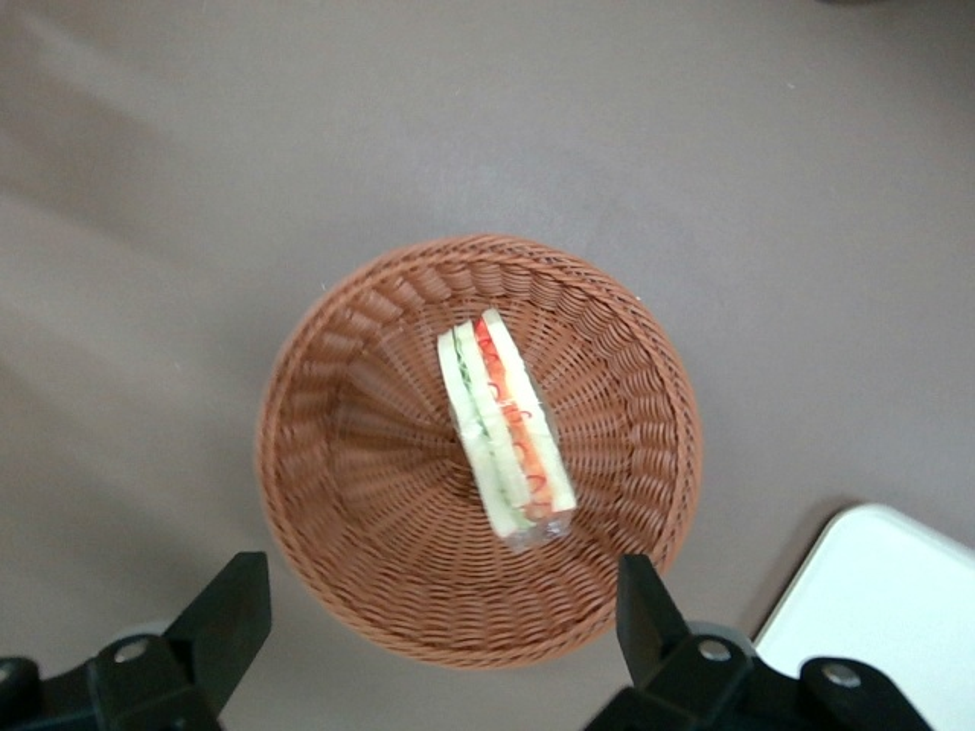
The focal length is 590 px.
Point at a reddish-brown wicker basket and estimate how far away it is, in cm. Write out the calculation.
Position in the image: (370, 494)
Edge pixels: (328, 607), (627, 292)
Apparent span = sqrt((627 - 328)^2 + (607 - 292)^2) = 434 px
Actual span: about 29.1 cm
Depth = focal length * actual span / apparent span = 590 * 29.1 / 434 = 39.6 cm
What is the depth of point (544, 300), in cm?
40.9
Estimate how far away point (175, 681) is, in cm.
9.7
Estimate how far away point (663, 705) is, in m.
0.084
